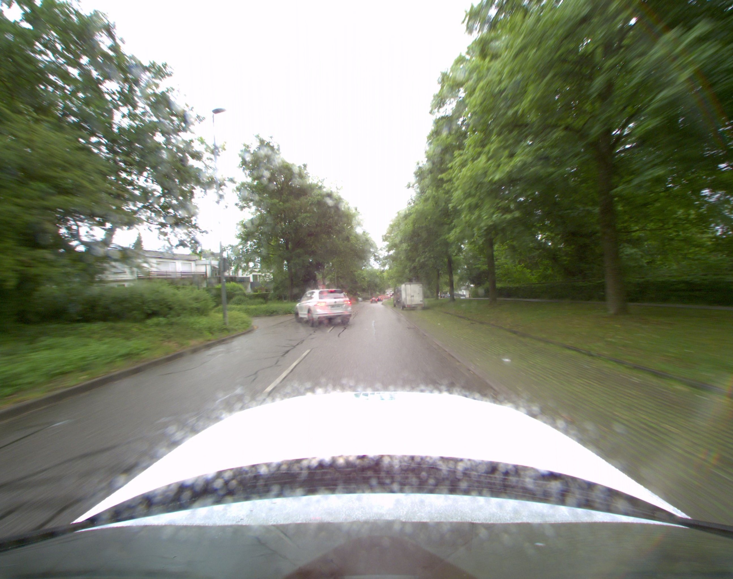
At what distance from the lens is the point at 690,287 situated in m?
10.6

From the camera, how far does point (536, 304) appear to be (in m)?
12.5

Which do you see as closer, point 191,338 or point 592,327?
point 592,327

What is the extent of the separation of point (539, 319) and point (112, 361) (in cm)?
1186

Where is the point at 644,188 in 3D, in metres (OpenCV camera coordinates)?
(5.06, -1.82, 5.09)

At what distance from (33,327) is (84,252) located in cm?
271

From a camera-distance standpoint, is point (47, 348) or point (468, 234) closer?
point (47, 348)

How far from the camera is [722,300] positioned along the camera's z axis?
9.80m

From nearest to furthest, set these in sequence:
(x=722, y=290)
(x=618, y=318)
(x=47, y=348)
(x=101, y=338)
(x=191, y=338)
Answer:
1. (x=47, y=348)
2. (x=101, y=338)
3. (x=618, y=318)
4. (x=191, y=338)
5. (x=722, y=290)

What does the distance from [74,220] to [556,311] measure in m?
15.0

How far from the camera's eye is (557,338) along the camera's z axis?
6.68 m

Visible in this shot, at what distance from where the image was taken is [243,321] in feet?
40.2

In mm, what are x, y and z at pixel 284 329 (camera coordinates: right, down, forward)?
(-3700, 1768, 11686)

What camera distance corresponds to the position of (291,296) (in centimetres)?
2813

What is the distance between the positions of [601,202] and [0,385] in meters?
13.5

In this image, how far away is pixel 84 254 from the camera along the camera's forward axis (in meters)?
6.79

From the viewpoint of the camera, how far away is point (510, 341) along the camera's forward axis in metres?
7.38

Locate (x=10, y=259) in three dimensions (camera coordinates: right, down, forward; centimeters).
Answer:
(-731, -56, 555)

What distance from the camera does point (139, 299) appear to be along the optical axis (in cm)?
940

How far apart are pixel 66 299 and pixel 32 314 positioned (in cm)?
79

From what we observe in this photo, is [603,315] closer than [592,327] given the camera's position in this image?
No

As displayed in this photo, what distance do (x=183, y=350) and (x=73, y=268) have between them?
3373 mm

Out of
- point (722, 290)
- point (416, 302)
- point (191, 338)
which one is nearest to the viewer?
point (191, 338)
